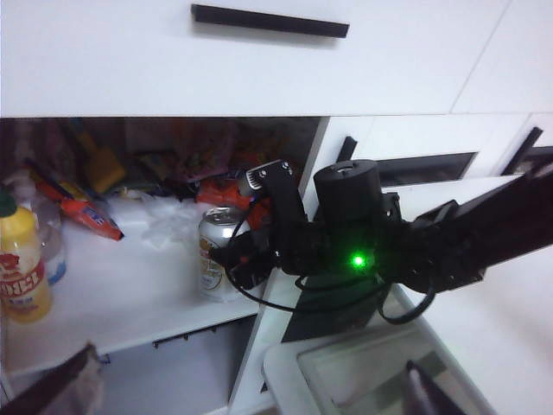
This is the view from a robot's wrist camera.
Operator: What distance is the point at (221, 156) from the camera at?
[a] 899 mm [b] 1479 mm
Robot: [a] 899 mm
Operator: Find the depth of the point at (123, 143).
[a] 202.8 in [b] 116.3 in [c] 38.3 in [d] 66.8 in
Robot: [c] 38.3 in
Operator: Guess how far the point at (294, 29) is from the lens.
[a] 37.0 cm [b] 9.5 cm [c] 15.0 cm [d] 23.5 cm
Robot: [a] 37.0 cm
